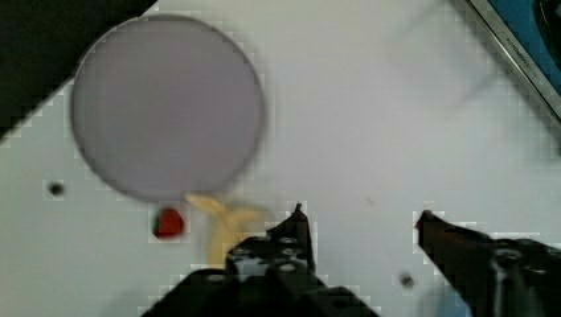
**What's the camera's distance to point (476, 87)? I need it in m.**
0.540 metres.

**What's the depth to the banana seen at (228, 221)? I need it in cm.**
53.7 centimetres.

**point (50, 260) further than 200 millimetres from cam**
Yep.

